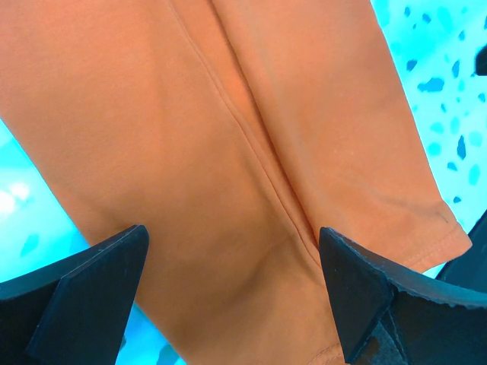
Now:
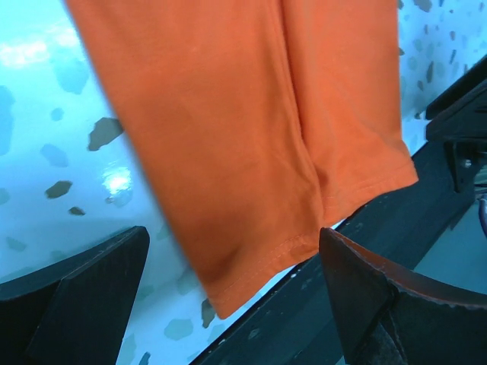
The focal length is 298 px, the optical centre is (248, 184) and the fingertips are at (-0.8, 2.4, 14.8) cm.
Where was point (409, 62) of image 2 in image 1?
[430, 149]
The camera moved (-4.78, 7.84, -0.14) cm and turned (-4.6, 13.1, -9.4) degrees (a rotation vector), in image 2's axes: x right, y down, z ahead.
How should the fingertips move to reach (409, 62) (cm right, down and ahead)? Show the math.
Same point in image 1: (430, 149)
Lens distortion: small
Corrected for the turn = (430, 149) rotated by (4.6, -13.1, 9.4) degrees = (353, 152)
Disparity in y = 152 − 62 = 90 px
Pixels from centre = 152 − 184 = -32 px
Depth = (focal length × move down − pixels from centre × move ahead) / disparity = (298 × 7.84 − (-32) × (-0.14)) / 90 = (2336.32 − 4.48) / 90 = 2331.84 / 90 = 25.9 cm
Right of the camera ≈ 14.1 cm
Down from the camera ≈ -10.8 cm
From the fingertips = (right, down, depth) − fingertips = (14.1, -10.8, 25.9) − (-0.8, 2.4, 14.8) = (14.9, -13.2, 11.1) cm
If I closed now, would that point be between the fingertips? no
